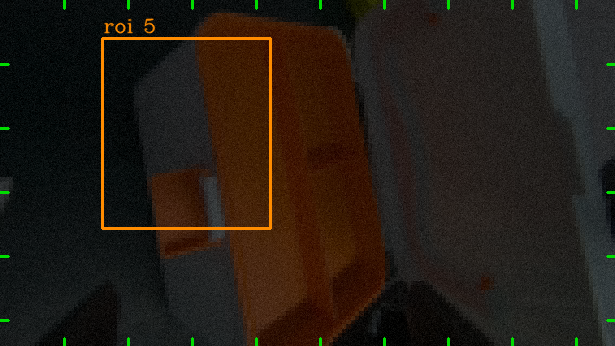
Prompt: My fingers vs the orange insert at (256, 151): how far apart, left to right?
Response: left: 0.005 metres

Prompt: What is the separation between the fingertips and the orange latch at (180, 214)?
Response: 0.093 metres

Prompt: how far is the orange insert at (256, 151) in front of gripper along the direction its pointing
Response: 0.130 metres

